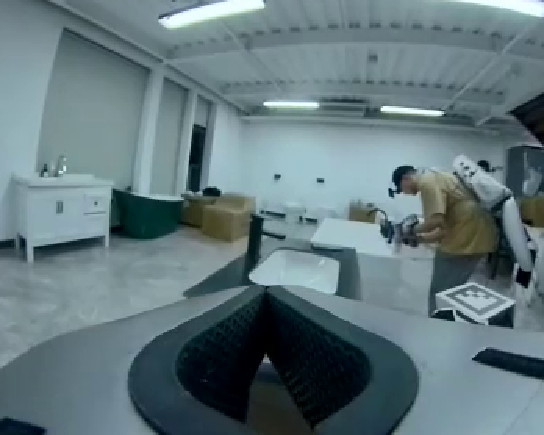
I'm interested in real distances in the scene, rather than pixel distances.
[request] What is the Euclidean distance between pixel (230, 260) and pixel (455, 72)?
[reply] approximately 4.33 metres
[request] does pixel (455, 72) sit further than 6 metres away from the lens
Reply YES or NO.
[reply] NO
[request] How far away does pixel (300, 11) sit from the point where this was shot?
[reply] approximately 2.00 metres
